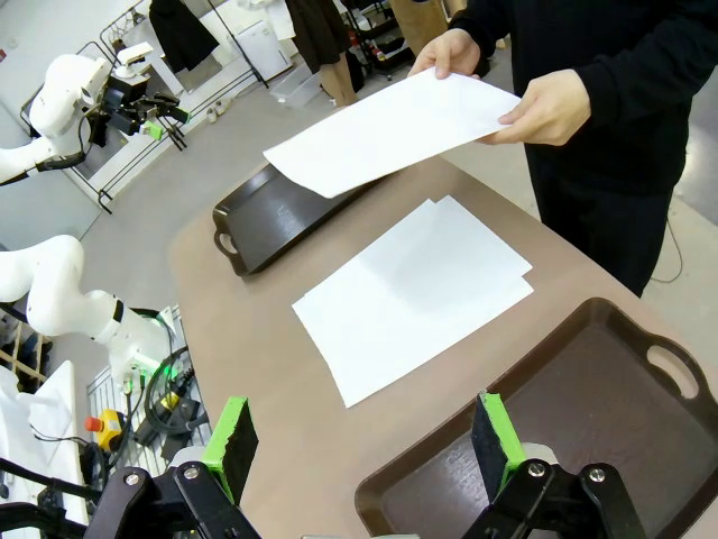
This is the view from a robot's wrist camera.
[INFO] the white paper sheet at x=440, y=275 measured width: 31.2 centimetres
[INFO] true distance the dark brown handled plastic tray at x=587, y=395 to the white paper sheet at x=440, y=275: 27.1 centimetres
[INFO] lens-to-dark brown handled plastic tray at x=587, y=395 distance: 40.3 centimetres
